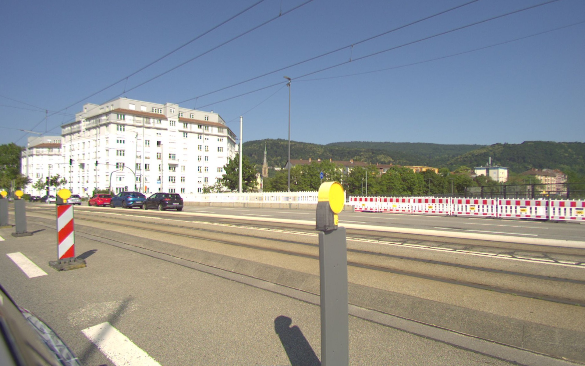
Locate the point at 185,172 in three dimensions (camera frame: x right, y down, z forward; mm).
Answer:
(-26692, -2325, 79225)

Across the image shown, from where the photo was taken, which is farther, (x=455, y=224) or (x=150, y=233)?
(x=455, y=224)

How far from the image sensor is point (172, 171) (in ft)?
253

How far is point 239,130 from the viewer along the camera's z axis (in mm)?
34450

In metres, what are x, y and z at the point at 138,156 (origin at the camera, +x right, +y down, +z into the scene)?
(-35.57, -5.79, 72.48)

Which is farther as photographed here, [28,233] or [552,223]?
[552,223]

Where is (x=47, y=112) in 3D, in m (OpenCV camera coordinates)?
(-17.05, -4.78, 21.56)

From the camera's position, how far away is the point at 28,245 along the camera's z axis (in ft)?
27.2

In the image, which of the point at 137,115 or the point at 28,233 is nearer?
the point at 28,233

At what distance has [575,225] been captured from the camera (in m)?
12.8

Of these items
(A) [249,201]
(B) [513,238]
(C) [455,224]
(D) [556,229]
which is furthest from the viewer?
(A) [249,201]

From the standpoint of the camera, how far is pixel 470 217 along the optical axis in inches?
678

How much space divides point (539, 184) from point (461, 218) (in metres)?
10.2

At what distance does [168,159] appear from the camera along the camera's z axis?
76.7 metres

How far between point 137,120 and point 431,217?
7220 cm

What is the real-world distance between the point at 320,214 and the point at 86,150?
258 feet

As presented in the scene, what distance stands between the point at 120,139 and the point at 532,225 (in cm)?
7630

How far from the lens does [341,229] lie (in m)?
9.92

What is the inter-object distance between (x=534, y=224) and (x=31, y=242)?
18871 mm

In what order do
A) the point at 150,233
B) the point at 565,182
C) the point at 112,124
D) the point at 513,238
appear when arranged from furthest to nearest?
the point at 112,124, the point at 565,182, the point at 150,233, the point at 513,238

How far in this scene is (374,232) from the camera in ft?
30.2

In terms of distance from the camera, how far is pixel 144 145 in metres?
73.2

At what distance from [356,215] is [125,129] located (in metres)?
68.2
